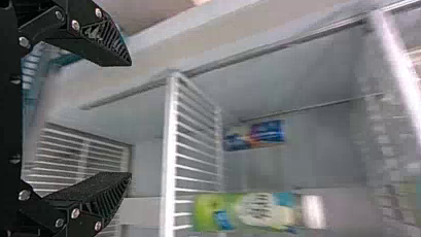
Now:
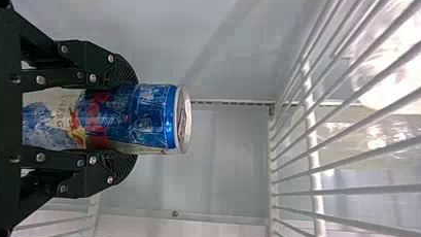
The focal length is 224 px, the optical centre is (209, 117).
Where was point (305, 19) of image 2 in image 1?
[354, 56]
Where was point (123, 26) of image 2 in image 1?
[253, 85]
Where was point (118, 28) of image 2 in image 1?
[251, 86]
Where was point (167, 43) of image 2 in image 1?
[276, 86]
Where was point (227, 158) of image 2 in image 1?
[326, 144]
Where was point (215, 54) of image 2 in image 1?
[304, 83]
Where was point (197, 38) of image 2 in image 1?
[293, 80]
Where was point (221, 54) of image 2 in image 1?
[308, 82]
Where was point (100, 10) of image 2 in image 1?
[244, 82]
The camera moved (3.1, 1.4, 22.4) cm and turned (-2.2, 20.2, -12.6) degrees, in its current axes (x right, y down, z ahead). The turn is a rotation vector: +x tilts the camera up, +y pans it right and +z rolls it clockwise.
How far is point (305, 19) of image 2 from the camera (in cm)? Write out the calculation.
Same point in image 1: (354, 56)
Lens distortion: small
Corrected for the turn = (354, 56) rotated by (2.2, -20.2, 12.6) degrees = (269, 77)
Disparity in y = 77 - 19 = 58 px
Pixels from centre = 77 - 117 = -40 px
Depth = (focal length · move down - pixels from centre · move ahead) / disparity = (224 · 1.4 - (-40) · 22.4) / 58 = (313.6 - (-896)) / 58 = 1209.6 / 58 = 20.9 cm
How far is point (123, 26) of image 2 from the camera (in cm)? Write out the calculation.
Same point in image 1: (253, 85)
Lens distortion: small
Corrected for the turn = (253, 85) rotated by (2.2, -20.2, 12.6) degrees = (181, 78)
Disparity in x = 181 - 123 = 58 px
Pixels from centre = 181 - 209 = -28 px
Depth = (focal length · move right - pixels from centre · move ahead) / disparity = (224 · 3.1 - (-28) · 22.4) / 58 = (694.4 - (-627.2)) / 58 = 1321.6 / 58 = 22.8 cm
